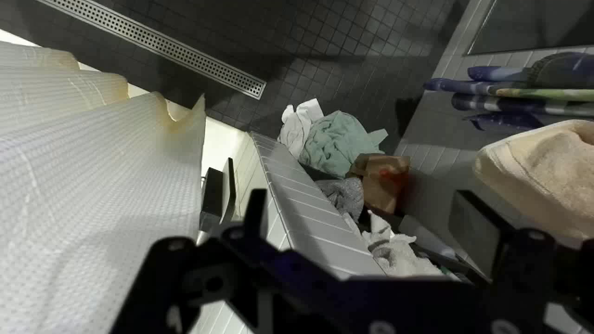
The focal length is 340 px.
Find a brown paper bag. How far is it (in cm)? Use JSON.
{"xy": [380, 170], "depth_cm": 113.8}
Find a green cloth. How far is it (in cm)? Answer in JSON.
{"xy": [339, 138], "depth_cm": 131.7}
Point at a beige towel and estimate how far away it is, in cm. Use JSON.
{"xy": [535, 166], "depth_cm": 54.5}
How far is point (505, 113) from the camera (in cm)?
81.9
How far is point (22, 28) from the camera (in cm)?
110.1
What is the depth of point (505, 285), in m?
0.09
